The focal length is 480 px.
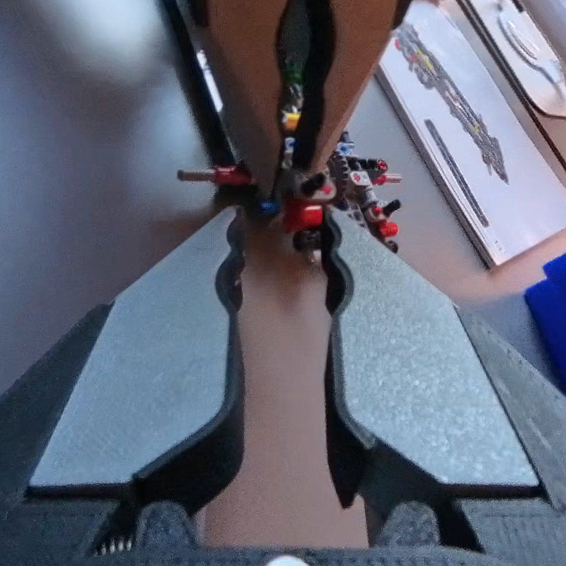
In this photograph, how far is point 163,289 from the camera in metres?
0.100

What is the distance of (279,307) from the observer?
201 millimetres

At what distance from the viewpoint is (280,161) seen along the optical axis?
0.163 meters

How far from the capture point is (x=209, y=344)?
0.284ft

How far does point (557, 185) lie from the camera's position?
0.436m

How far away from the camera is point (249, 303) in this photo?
19.4 centimetres

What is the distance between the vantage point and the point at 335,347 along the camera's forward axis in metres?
0.087
